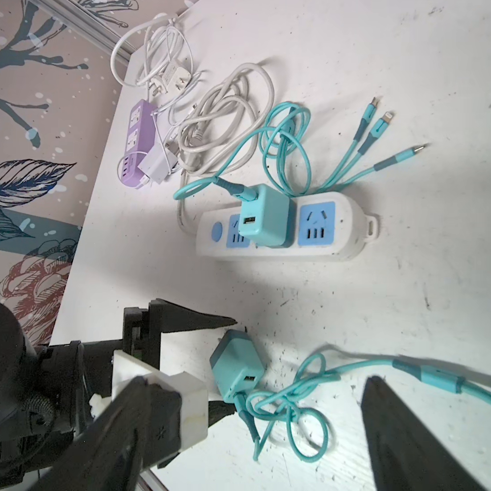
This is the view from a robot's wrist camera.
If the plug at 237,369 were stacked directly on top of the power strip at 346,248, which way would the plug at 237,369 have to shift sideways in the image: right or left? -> right
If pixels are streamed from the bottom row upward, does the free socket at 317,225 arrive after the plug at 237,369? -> yes
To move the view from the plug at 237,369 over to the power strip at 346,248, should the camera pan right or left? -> right
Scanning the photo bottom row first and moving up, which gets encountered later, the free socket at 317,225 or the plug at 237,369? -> the free socket
